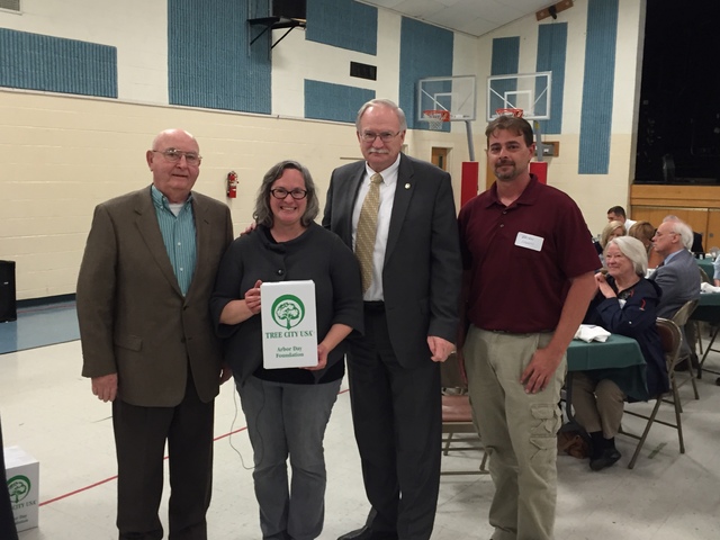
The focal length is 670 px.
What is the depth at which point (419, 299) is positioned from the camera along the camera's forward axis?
2365mm

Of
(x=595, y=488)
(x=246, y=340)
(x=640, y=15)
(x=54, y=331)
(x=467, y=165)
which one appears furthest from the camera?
(x=640, y=15)

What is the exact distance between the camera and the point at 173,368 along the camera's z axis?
7.34 ft

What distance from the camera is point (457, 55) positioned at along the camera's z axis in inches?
532

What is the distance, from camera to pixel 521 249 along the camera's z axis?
233cm

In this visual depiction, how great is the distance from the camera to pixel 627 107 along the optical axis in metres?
12.2

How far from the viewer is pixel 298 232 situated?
2.29 meters

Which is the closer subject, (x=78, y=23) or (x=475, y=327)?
(x=475, y=327)

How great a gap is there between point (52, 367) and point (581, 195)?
33.7 ft

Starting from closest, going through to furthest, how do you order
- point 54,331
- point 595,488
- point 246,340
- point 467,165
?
point 246,340
point 595,488
point 54,331
point 467,165

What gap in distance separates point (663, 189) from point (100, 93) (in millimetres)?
9200

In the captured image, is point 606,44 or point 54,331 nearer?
point 54,331

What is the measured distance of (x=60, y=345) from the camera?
19.4 feet

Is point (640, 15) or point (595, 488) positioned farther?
point (640, 15)

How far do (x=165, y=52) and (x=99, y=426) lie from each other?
585 centimetres

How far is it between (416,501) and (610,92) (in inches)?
457

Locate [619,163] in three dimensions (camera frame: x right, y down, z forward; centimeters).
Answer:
(478, -196, 1232)

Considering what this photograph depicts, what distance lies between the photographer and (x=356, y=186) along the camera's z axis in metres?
2.50

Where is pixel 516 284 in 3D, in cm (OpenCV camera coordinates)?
(55, 5, 235)

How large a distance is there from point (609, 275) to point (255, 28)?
7.24 m

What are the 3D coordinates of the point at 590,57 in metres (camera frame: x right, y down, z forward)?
(4.32, -3.98, 12.55)

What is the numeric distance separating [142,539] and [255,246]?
3.67 ft

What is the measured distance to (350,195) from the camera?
2494 millimetres
